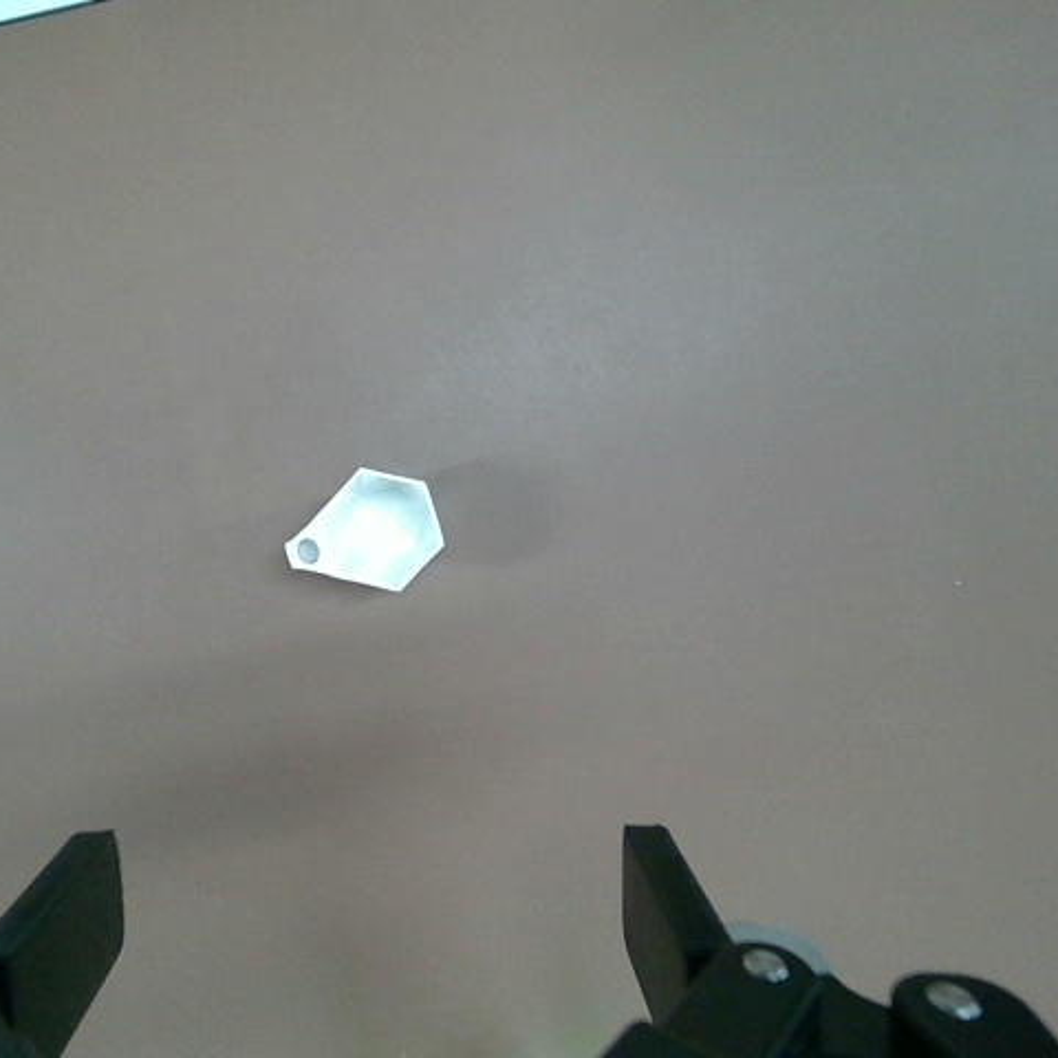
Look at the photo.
### gripper aperture needed for the cup? In m, please. Round it. Number only.
0.10

### If I'm looking through this camera, how far away is the cup? In m, please. Round it. Number only.
0.62

